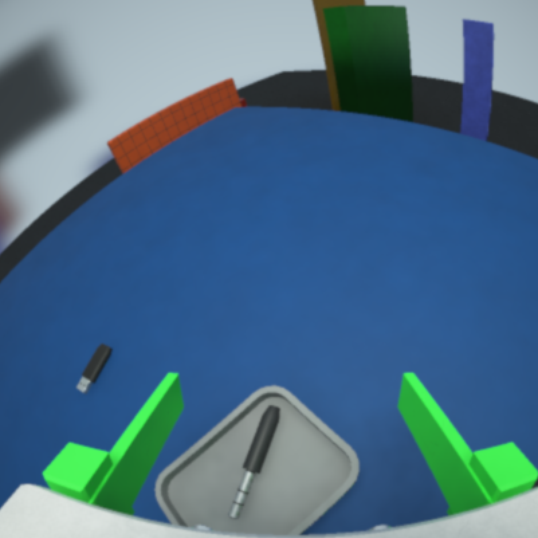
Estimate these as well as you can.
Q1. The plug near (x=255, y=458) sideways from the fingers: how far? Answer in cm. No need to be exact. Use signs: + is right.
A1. -2

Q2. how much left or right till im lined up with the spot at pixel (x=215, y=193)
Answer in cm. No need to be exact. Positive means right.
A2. -9

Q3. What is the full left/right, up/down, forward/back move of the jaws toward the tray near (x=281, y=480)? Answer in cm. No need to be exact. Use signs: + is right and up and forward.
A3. -1, -6, 1

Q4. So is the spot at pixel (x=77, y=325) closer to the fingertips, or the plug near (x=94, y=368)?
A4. plug near (x=94, y=368)

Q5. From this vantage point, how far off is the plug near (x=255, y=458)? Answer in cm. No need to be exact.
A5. 15

